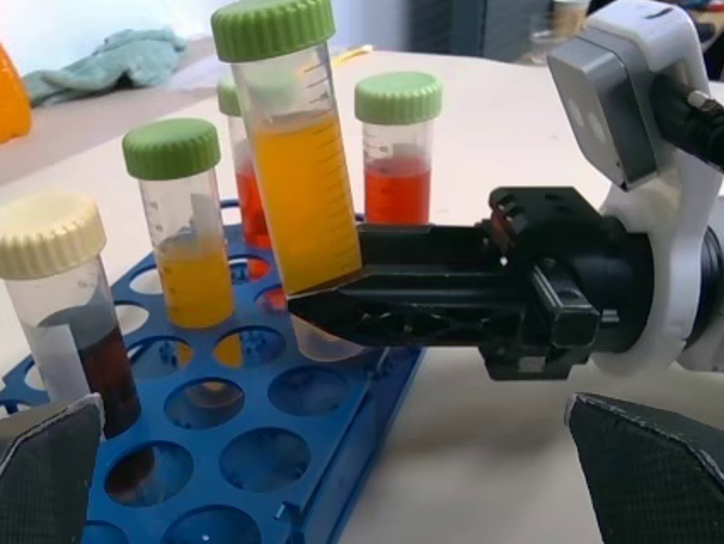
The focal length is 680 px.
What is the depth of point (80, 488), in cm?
9.2
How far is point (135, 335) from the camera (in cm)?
27.0
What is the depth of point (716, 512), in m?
0.07
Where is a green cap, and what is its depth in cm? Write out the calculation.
Location: (281, 23)
Opposite edges: (213, 36), (330, 13)
Apparent size = √((330 − 213)² + (36 − 13)²) = 119 px
Real size ≈ 3.2 cm
Depth = focal length × real size / apparent size = 680 × 3.2 / 119 = 18.3 cm
